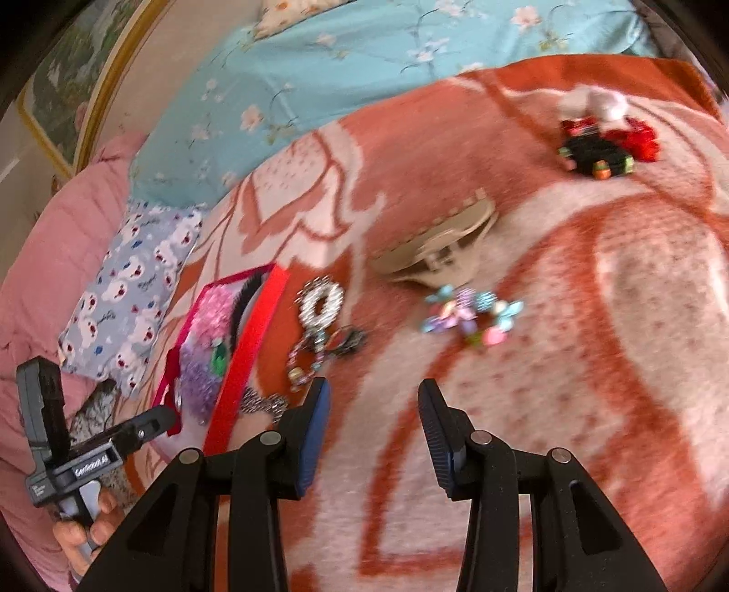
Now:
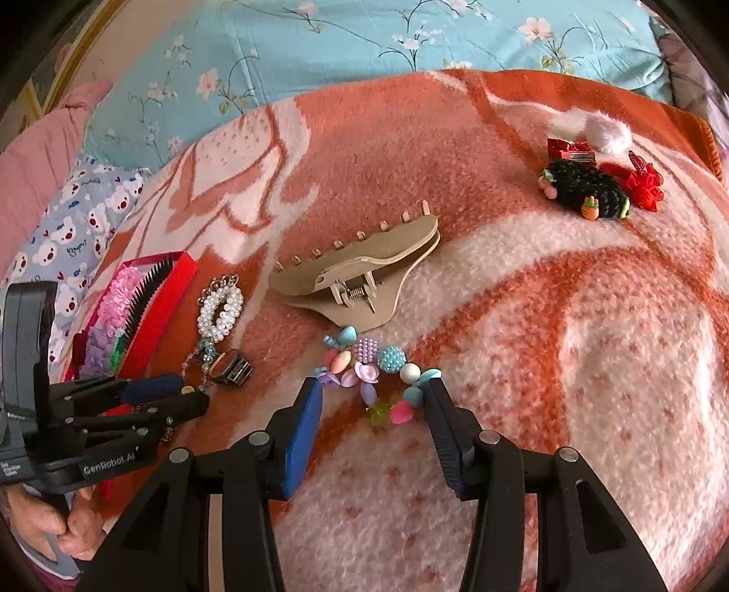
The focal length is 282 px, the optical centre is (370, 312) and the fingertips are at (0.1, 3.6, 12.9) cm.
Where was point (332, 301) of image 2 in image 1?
[427, 270]
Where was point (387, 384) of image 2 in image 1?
[481, 318]
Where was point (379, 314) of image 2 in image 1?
[465, 273]
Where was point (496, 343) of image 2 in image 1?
[551, 276]
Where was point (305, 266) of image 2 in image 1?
[400, 249]
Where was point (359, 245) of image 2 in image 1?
[438, 227]
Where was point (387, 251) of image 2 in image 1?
[463, 226]
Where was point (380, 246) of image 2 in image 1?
[455, 224]
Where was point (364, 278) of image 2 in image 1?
[448, 249]
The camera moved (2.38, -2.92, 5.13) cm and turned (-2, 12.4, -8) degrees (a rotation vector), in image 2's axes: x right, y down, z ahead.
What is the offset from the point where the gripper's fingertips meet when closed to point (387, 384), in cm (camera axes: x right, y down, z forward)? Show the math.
In image 1: (481, 318)
Lens distortion: small
With the camera's turn undone = (481, 318) rotated by (2, -12.4, 8) degrees = (414, 318)
Disparity in y = 318 - 384 = -66 px
Pixels from centre = 318 - 312 = 6 px
Depth = (focal length * move down - pixels from centre * move ahead) / disparity = (282 * (-2.92) - 6 * 5.13) / (-66) = (-823.44 - 30.78) / (-66) = -854.22 / (-66) = 12.9 cm
Right of the camera = (x - centre x) * depth / focal length = (387 - 370) * 12.9 / 282 = 0.8 cm
Down from the camera = (y - centre y) * depth / focal length = (384 - 312) * 12.9 / 282 = 3.3 cm
Offset = (right, down, depth) - fingertips = (0.8, 3.3, 12.9) - (0.1, 3.6, 12.9) = (0.7, -0.3, 0.0) cm
Would the fingertips close on that exact spot? yes
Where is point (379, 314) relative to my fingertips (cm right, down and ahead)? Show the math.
In image 1: (465, 273)
Lens distortion: small
With the camera's turn undone = (465, 273) rotated by (2, -12.4, 8) degrees = (406, 274)
Disparity in y = 274 - 314 = -40 px
Pixels from centre = 274 - 312 = -38 px
Depth = (focal length * move down - pixels from centre * move ahead) / disparity = (282 * (-2.92) - (-38) * 5.13) / (-40) = (-823.44 - (-194.94)) / (-40) = -628.5 / (-40) = 15.7 cm
Right of the camera = (x - centre x) * depth / focal length = (379 - 370) * 15.7 / 282 = 0.5 cm
Down from the camera = (y - centre y) * depth / focal length = (314 - 312) * 15.7 / 282 = 0.1 cm
Offset = (right, down, depth) - fingertips = (0.5, 0.1, 15.7) - (0.1, 3.6, 12.9) = (0.4, -3.5, 2.8) cm
Would the fingertips close on that exact spot? no
